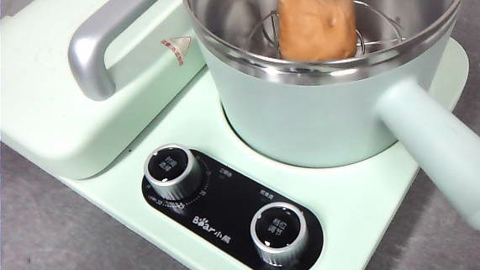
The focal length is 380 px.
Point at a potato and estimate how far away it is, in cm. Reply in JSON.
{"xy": [315, 20], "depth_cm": 22.0}
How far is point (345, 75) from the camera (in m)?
0.18
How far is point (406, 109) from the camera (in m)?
0.20
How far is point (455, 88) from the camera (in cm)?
27.7
